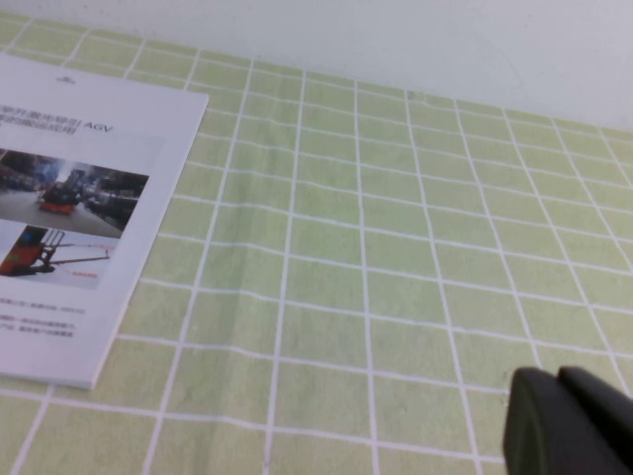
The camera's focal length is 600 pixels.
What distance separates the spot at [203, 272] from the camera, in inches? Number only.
13.1
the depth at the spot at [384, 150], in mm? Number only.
474
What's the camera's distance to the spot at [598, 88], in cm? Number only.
56.2
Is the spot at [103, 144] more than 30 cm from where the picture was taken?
Yes
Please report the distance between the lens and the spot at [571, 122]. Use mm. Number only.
585
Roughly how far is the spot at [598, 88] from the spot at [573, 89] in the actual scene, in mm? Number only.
23
